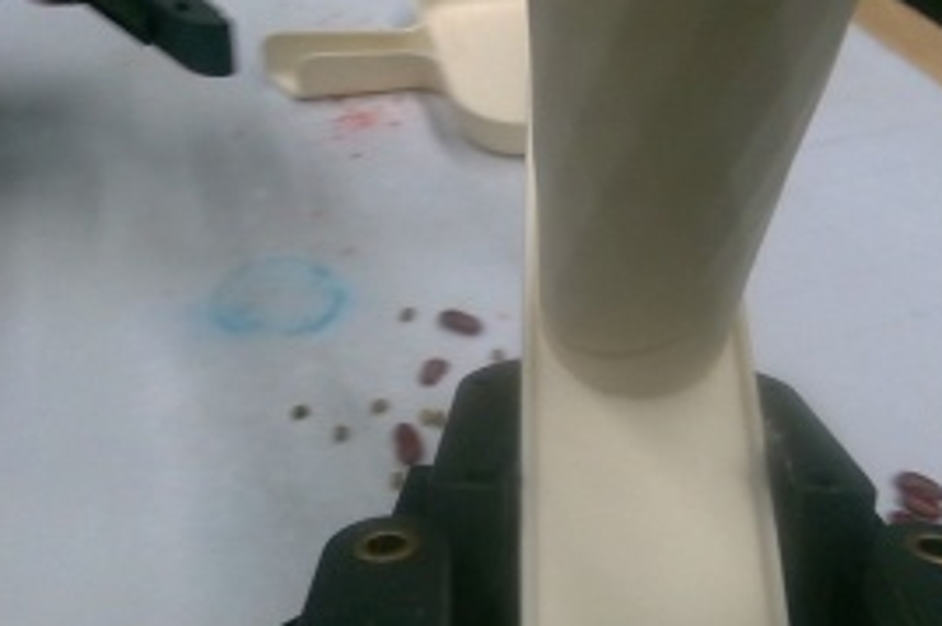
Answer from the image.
Report the longest visible dimension of the handle. 8 centimetres.
How far away from the viewer does the handle sit? 38 centimetres.
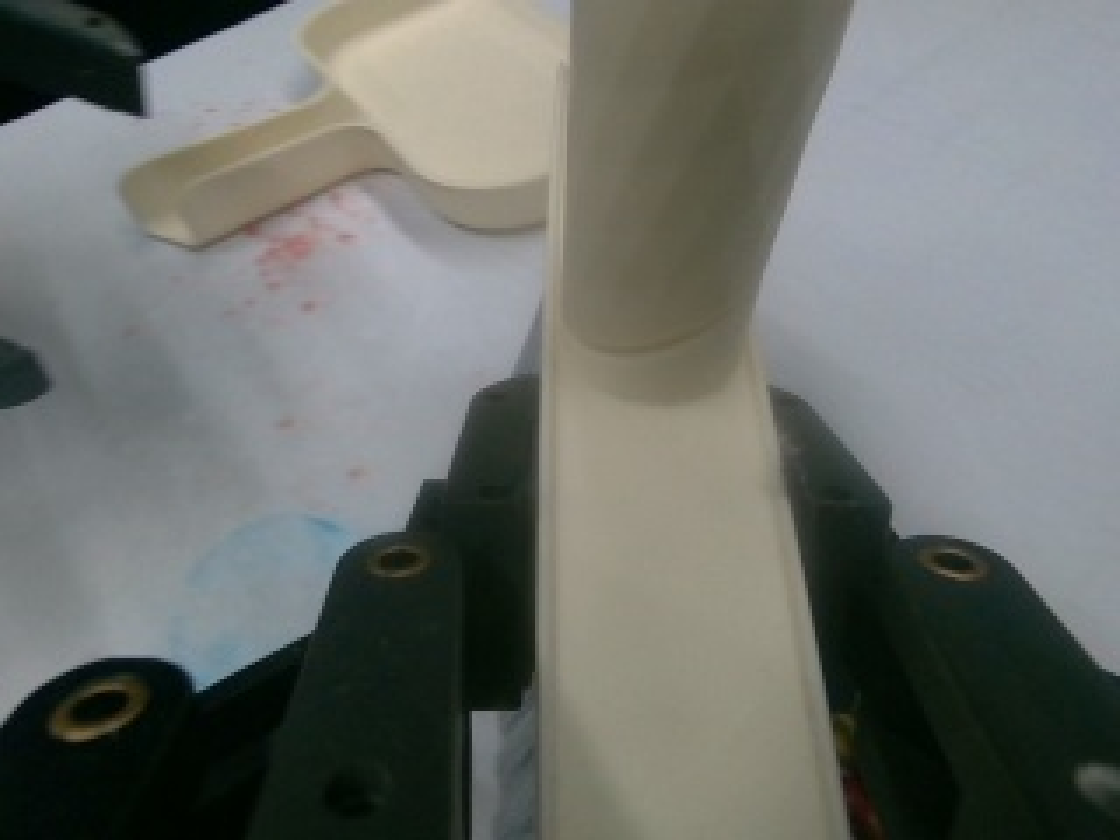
How far away from the viewer does the handle at 201,190 sit? 25 centimetres.
